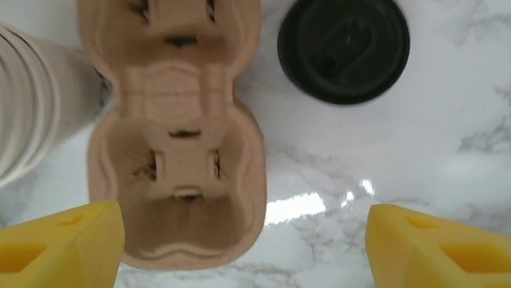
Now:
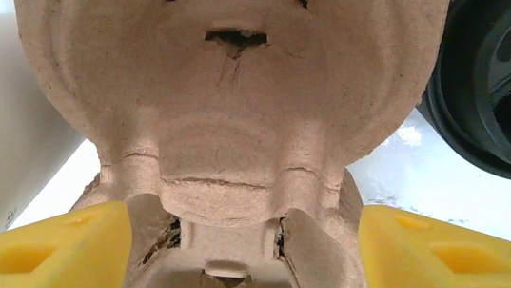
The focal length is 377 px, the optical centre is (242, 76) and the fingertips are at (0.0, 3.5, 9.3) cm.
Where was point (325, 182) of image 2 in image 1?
[225, 90]
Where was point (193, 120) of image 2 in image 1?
[160, 66]
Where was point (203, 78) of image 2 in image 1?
[164, 54]
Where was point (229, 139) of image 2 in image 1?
[177, 71]
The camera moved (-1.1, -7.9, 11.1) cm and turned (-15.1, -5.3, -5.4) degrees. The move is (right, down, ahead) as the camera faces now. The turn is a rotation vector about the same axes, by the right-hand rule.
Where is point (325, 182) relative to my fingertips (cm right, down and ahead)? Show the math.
In image 1: (225, 90)
Lens distortion: small
Corrected for the turn = (225, 90) rotated by (15.1, 5.3, 5.4) degrees = (264, -11)
Shift in y = -11 − 182 = -193 px
Pixels from centre = -11 − 76 = -87 px
Depth = (focal length × move down − pixels from centre × move ahead) ÷ shift = (377 × (-7.9) − (-87) × 11.1) ÷ (-193) = (-2978.3 − (-965.7)) ÷ (-193) = -2012.6 ÷ (-193) = 10.4 cm
Right of the camera = (x − centre x) × depth ÷ focal length = (325 − 242) × 10.4 ÷ 377 = 2.3 cm
Down from the camera = (y − centre y) × depth ÷ focal length = (182 − 76) × 10.4 ÷ 377 = 2.9 cm
Offset = (right, down, depth) − fingertips = (2.3, 2.9, 10.4) − (0.0, 3.5, 9.3) = (2.3, -0.6, 1.1) cm
Between the fingers? maybe
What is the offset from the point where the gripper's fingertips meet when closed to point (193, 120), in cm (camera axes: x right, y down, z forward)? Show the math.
In image 1: (160, 66)
Lens distortion: small
Corrected for the turn = (160, 66) rotated by (15.1, 5.3, 5.4) degrees = (199, -42)
Shift in y = -42 − 120 = -162 px
Pixels from centre = -42 − 76 = -118 px
Depth = (focal length × move down − pixels from centre × move ahead) ÷ shift = (377 × (-7.9) − (-118) × 11.1) ÷ (-162) = (-2978.3 − (-1309.8)) ÷ (-162) = -1668.5 ÷ (-162) = 10.3 cm
Right of the camera = (x − centre x) × depth ÷ focal length = (193 − 242) × 10.3 ÷ 377 = -1.3 cm
Down from the camera = (y − centre y) × depth ÷ focal length = (120 − 76) × 10.3 ÷ 377 = 1.2 cm
Offset = (right, down, depth) − fingertips = (-1.3, 1.2, 10.3) − (0.0, 3.5, 9.3) = (-1.3, -2.3, 1.0) cm
Between the fingers? no
